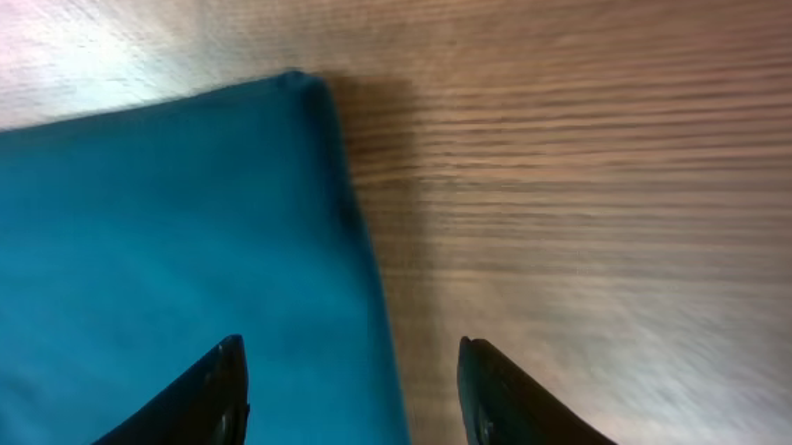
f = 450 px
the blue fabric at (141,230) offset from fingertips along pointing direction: 8 centimetres
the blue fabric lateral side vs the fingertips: Left
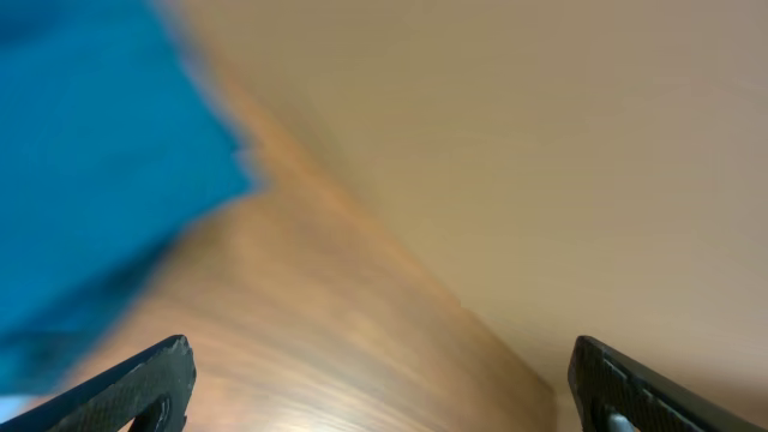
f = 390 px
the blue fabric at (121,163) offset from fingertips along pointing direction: 15 centimetres
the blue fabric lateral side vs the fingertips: Left
